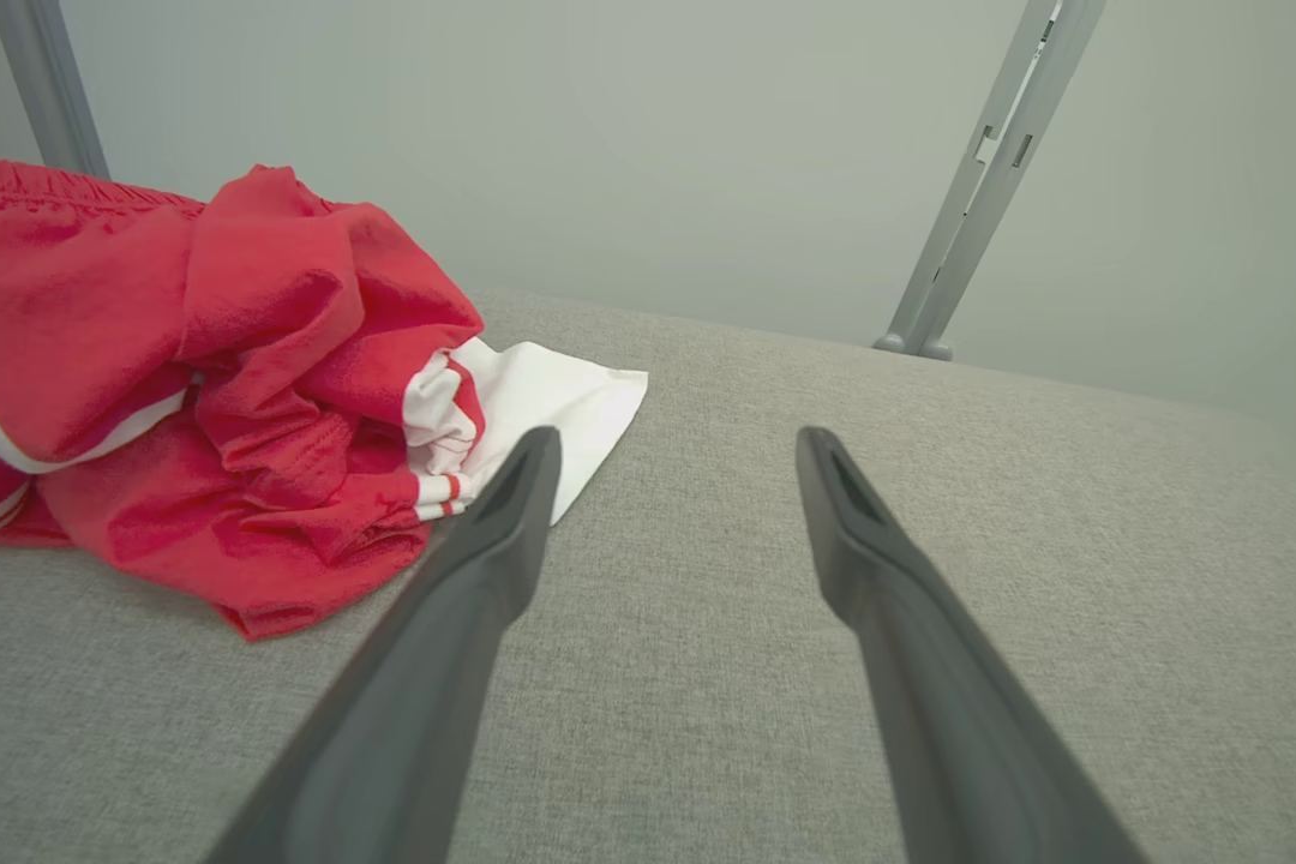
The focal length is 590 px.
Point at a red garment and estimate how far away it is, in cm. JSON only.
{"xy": [166, 349], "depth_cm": 16.9}
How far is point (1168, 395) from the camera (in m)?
0.809
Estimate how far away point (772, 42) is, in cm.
58.1
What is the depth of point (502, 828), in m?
0.160
